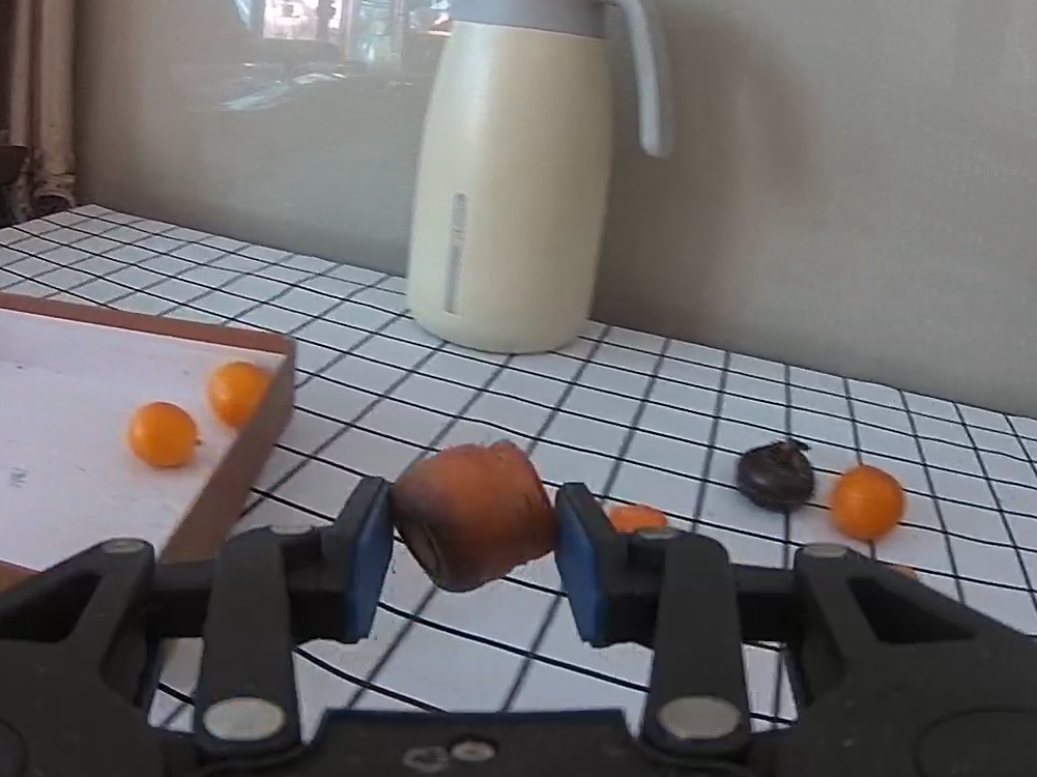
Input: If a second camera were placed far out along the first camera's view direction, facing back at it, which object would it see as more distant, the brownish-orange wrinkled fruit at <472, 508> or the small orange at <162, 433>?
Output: The brownish-orange wrinkled fruit
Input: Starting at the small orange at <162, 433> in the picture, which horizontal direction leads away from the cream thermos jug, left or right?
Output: Left
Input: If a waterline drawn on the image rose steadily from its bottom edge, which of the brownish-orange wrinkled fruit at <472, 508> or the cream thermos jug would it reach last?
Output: The cream thermos jug
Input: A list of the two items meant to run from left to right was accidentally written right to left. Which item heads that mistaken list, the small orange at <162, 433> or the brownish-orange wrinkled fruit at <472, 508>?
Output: The brownish-orange wrinkled fruit
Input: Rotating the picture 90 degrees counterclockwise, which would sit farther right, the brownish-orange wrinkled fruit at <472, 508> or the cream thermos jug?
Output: The brownish-orange wrinkled fruit
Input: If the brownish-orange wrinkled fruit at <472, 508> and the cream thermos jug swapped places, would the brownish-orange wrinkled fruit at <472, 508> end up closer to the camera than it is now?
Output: No
